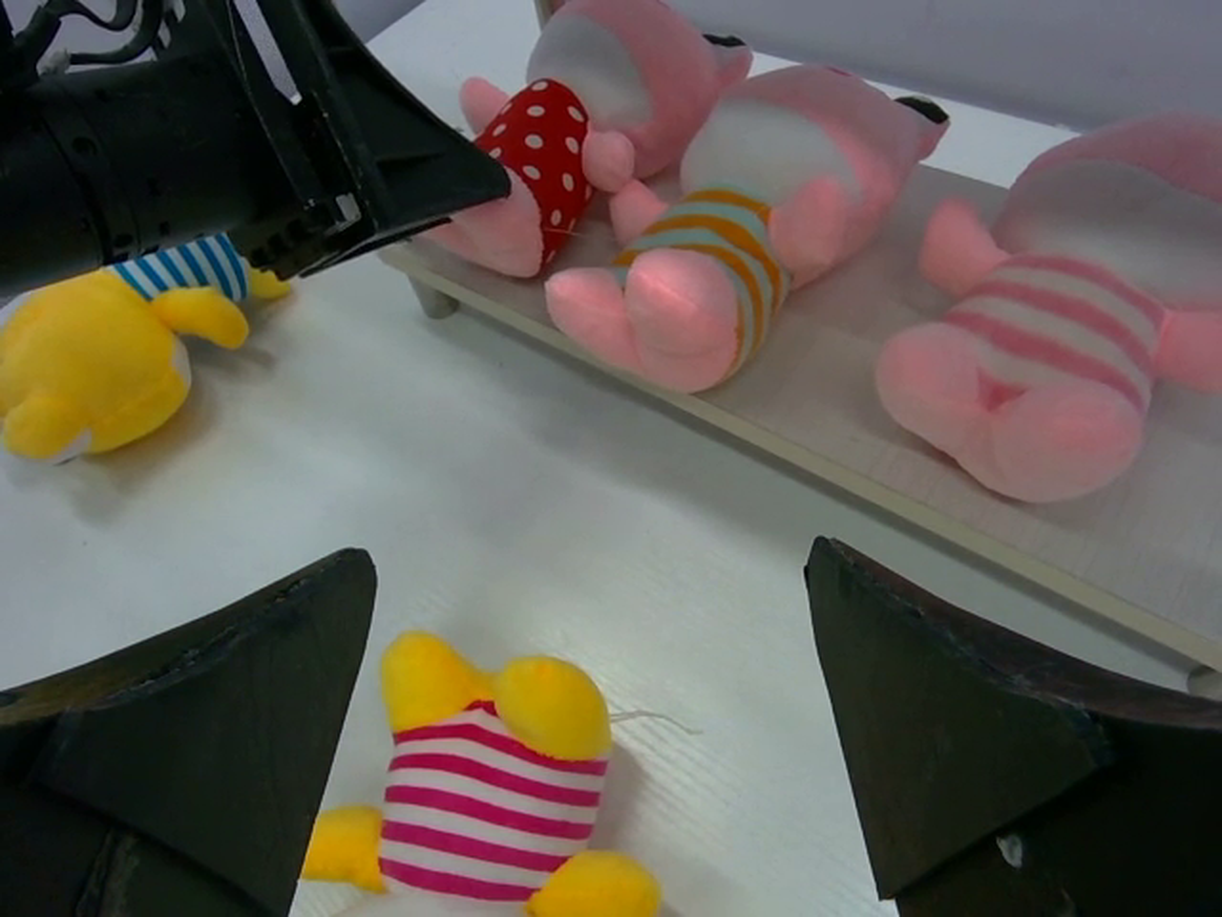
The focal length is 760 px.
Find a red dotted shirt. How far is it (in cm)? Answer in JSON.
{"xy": [537, 134], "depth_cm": 35.8}
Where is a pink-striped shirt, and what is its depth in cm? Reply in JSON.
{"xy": [485, 816], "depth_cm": 25.8}
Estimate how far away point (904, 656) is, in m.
0.100
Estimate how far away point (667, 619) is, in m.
0.359
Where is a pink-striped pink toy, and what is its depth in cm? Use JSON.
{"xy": [1089, 297], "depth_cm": 26.3}
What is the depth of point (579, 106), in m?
0.369
